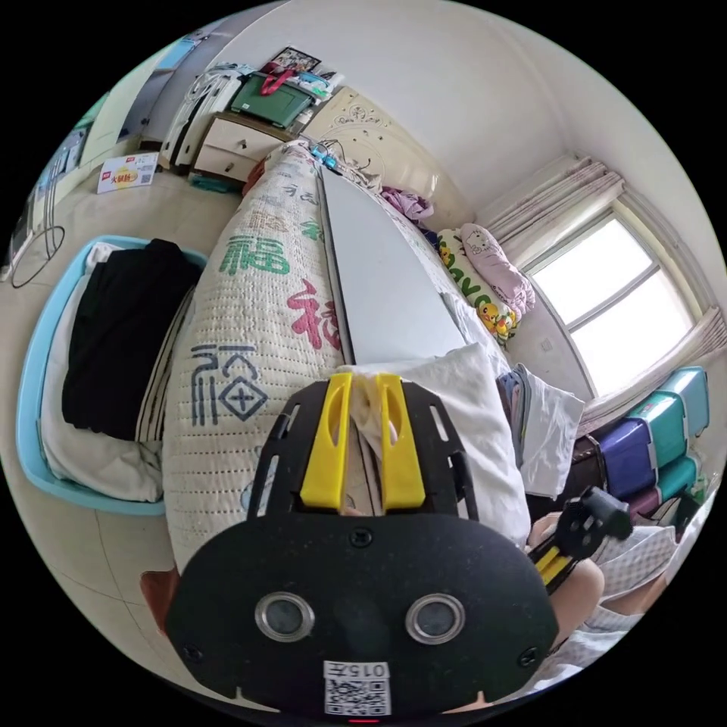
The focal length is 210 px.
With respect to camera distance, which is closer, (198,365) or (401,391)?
(401,391)

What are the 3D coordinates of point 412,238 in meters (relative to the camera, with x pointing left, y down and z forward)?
(-0.269, -0.779, 1.114)

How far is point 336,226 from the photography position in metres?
0.41

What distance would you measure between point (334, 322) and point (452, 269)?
153.5 centimetres

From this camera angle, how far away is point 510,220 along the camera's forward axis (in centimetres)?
154.2

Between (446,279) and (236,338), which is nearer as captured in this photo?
(236,338)

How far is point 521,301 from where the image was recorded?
125.4 cm

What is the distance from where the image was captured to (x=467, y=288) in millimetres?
1353

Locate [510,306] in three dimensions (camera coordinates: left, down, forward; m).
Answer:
(-0.991, -0.439, 1.244)

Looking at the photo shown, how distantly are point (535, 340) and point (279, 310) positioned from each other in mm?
2020

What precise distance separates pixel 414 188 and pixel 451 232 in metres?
0.58

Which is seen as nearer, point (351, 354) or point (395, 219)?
point (351, 354)

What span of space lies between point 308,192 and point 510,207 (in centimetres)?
228.3

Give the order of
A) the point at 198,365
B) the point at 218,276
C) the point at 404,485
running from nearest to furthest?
the point at 404,485 < the point at 198,365 < the point at 218,276

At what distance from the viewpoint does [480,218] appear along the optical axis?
185.2 cm

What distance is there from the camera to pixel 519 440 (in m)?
0.52

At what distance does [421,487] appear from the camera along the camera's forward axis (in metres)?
0.06

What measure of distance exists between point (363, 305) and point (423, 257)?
0.92 m

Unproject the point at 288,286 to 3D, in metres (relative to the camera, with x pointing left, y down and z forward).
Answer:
(0.098, -0.103, 0.243)

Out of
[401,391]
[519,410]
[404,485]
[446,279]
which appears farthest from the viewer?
[446,279]

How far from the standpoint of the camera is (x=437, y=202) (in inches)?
67.56

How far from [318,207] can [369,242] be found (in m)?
0.17

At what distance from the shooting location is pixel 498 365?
67.3 cm
